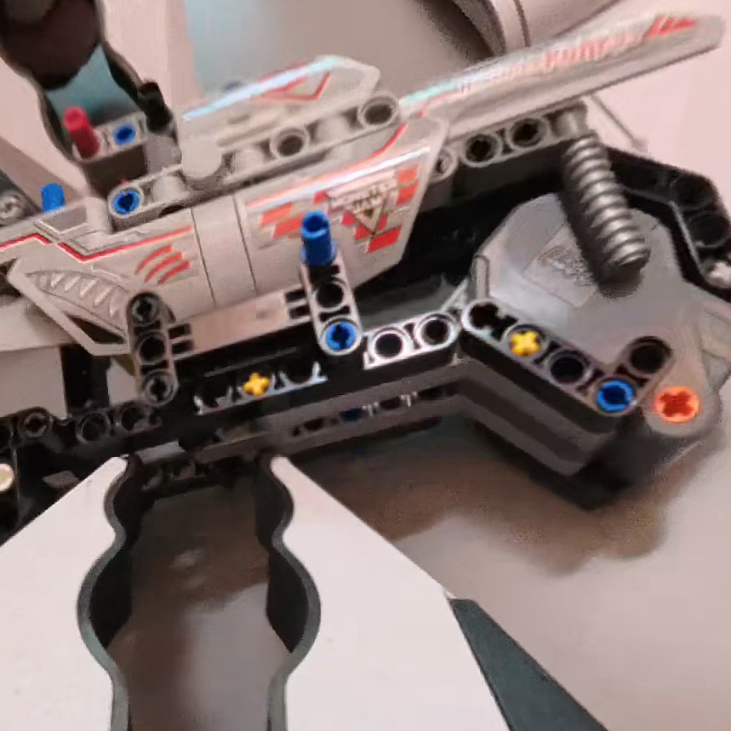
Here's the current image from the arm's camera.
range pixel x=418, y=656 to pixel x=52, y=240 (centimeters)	10.4
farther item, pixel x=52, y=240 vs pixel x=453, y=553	pixel x=453, y=553
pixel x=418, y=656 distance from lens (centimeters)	8.2
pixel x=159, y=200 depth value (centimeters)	13.7
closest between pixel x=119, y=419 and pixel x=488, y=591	pixel x=119, y=419
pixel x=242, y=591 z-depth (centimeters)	15.8
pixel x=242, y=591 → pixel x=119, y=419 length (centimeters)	5.8
